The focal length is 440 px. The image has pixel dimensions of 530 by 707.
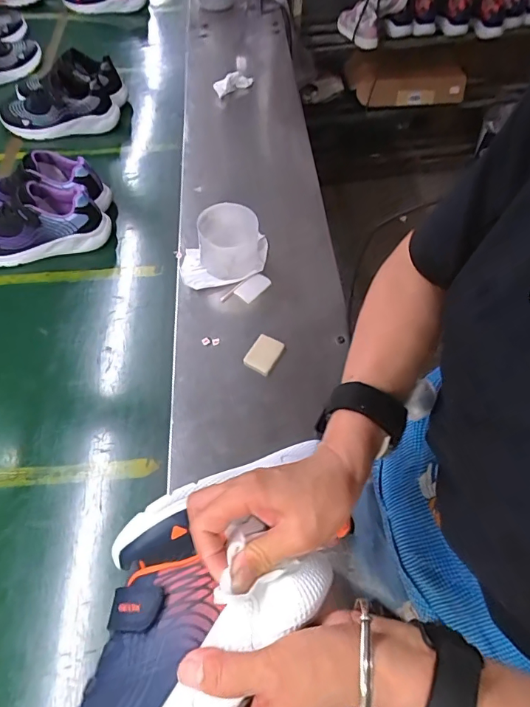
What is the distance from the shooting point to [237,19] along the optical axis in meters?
1.230

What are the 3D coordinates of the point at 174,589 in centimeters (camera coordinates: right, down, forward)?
(-5.8, 15.1, 28.1)

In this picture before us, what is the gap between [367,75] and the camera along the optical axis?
1489 mm

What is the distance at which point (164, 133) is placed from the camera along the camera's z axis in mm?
976

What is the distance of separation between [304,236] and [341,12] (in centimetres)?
109.1

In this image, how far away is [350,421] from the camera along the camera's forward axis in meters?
0.310

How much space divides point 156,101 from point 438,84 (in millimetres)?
1067

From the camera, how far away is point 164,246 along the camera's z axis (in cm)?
80.0

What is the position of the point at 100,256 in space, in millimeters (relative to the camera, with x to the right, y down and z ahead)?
(-301, -177, 801)

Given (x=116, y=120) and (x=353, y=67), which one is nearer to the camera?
(x=116, y=120)

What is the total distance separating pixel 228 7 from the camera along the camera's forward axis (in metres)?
1.242

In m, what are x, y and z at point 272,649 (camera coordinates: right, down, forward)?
(0.004, 0.164, 0.245)

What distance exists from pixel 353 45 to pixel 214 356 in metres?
1.306

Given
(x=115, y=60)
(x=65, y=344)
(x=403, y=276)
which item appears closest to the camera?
(x=403, y=276)

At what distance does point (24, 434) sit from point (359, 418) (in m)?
0.500

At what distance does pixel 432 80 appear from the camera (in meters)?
1.541

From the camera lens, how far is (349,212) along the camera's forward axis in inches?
72.56

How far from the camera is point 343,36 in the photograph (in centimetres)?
140.1

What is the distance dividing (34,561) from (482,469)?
51.1cm

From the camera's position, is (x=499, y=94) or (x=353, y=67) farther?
(x=499, y=94)

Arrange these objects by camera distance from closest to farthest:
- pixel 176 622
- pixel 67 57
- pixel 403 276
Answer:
pixel 176 622, pixel 403 276, pixel 67 57

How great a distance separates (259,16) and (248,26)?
5.4 centimetres

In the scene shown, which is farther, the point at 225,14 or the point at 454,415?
the point at 225,14
